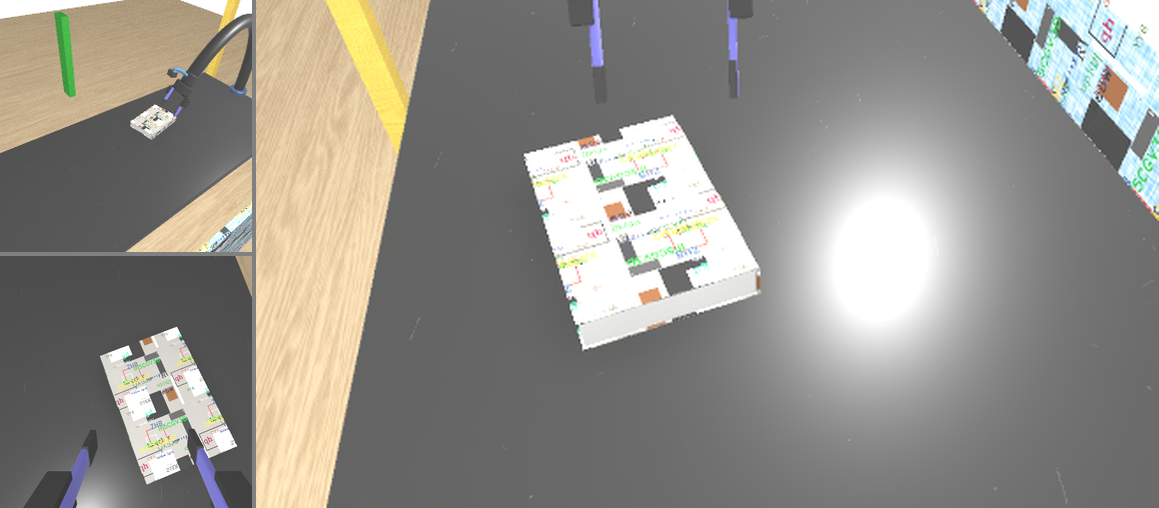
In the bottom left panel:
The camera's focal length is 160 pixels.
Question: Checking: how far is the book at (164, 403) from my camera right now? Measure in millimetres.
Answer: It's about 216 mm away.

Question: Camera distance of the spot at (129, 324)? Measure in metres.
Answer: 0.277 m or so.

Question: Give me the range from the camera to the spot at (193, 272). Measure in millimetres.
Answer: The spot at (193, 272) sits about 287 mm away.

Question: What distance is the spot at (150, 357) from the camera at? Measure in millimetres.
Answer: Maybe 232 mm.

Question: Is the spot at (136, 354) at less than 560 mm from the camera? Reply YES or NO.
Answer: YES.

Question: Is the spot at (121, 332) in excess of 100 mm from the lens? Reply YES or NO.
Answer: YES.

